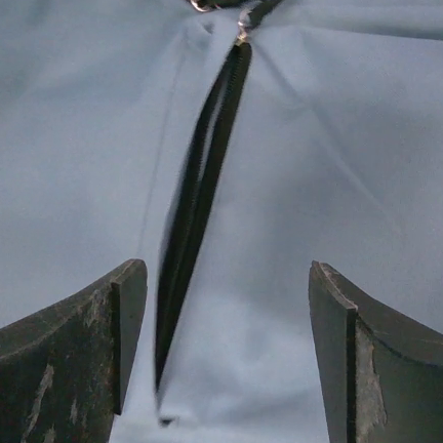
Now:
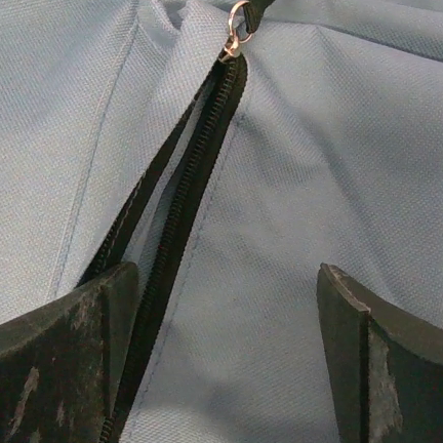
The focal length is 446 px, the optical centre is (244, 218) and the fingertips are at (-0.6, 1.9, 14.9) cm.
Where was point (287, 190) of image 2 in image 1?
[282, 123]
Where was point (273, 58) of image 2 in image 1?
[270, 47]
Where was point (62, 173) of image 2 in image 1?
[149, 131]
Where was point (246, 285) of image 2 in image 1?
[262, 188]
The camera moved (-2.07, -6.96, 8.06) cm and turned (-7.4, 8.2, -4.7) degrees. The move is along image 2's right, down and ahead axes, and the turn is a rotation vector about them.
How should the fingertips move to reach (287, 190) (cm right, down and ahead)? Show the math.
In image 1: (282, 123)
Lens distortion: small
Corrected for the turn = (282, 123) rotated by (7.4, -8.2, 4.7) degrees = (229, 62)
Shift in y = 62 − 190 = -128 px
Pixels from centre = 62 − 218 = -156 px
Depth = (focal length × move down − pixels from centre × move ahead) ÷ shift = (446 × (-6.96) − (-156) × 8.06) ÷ (-128) = (-3104.16 − (-1257.36)) ÷ (-128) = -1846.8 ÷ (-128) = 14.4 cm
Right of the camera = (x − centre x) × depth ÷ focal length = (287 − 244) × 14.4 ÷ 446 = 1.4 cm
Down from the camera = (y − centre y) × depth ÷ focal length = (190 − 218) × 14.4 ÷ 446 = -0.9 cm
From the fingertips = (right, down, depth) − fingertips = (1.4, -0.9, 14.4) − (-0.6, 1.9, 14.9) = (2.0, -2.8, -0.5) cm
If I closed now, would that point be between the fingertips? no
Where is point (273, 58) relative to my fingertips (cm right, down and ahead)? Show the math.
In image 1: (270, 47)
Lens distortion: small
Corrected for the turn = (270, 47) rotated by (7.4, -8.2, 4.7) degrees = (223, -23)
Shift in y = -23 − 58 = -81 px
Pixels from centre = -23 − 218 = -241 px
Depth = (focal length × move down − pixels from centre × move ahead) ÷ shift = (446 × (-6.96) − (-241) × 8.06) ÷ (-81) = (-3104.16 − (-1942.46)) ÷ (-81) = -1161.7 ÷ (-81) = 14.3 cm
Right of the camera = (x − centre x) × depth ÷ focal length = (273 − 244) × 14.3 ÷ 446 = 0.9 cm
Down from the camera = (y − centre y) × depth ÷ focal length = (58 − 218) × 14.3 ÷ 446 = -5.1 cm
From the fingertips = (right, down, depth) − fingertips = (0.9, -5.1, 14.3) − (-0.6, 1.9, 14.9) = (1.5, -7.0, -0.6) cm
If I closed now, would that point be between the fingertips? no
